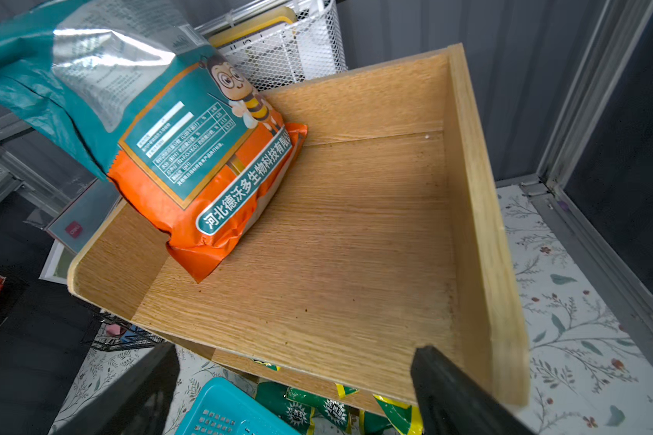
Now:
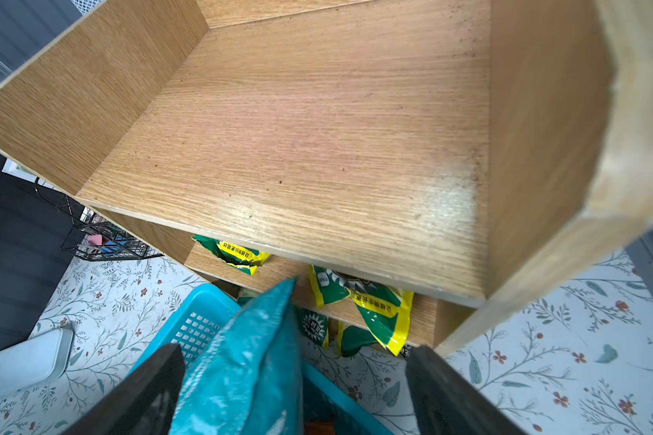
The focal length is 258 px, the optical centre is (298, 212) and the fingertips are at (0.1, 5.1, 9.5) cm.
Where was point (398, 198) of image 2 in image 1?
[397, 327]
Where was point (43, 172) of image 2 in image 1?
[110, 307]
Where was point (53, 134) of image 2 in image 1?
[118, 274]
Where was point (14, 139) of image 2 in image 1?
[93, 286]
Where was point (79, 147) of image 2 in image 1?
[135, 278]
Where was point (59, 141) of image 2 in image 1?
[122, 278]
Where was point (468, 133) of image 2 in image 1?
[440, 270]
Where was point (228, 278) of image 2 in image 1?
[253, 372]
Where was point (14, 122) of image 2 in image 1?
[93, 273]
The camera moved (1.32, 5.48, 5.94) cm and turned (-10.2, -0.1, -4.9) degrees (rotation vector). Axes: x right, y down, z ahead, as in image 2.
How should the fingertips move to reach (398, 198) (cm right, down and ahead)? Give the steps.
In image 1: (397, 327)
Lens distortion: small, but non-square pixels can throw off triangulation
Depth ~ 13.4 cm
Right of the camera = (x - centre x) * depth / focal length = (398 - 298) * 13.4 / 258 = 5.2 cm
Down from the camera = (y - centre y) * depth / focal length = (198 - 212) * 13.4 / 258 = -0.7 cm
Offset = (right, down, depth) - fingertips = (5.2, -0.7, 13.4) - (0.1, 5.1, 9.5) = (5.1, -5.8, 3.9) cm
Between the fingers? no
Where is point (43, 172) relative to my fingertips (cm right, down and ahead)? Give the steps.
In image 1: (110, 307)
Lens distortion: small
Corrected for the turn = (110, 307) rotated by (10.2, 0.1, 4.9) degrees = (113, 242)
Parallax in x = 113 - 43 = 70 px
Pixels from centre = 113 - 298 = -185 px
Depth = (focal length * move right - pixels from centre * move ahead) / parallax = (258 * 1.32 - (-185) * 5.94) / 70 = (340.56 - (-1098.9)) / 70 = 1439.46 / 70 = 20.6 cm
Right of the camera ~ -20.3 cm
Down from the camera ~ -3.0 cm
Offset = (right, down, depth) - fingertips = (-20.3, -3.0, 20.6) - (0.1, 5.1, 9.5) = (-20.4, -8.1, 11.1) cm
Between the fingers? no
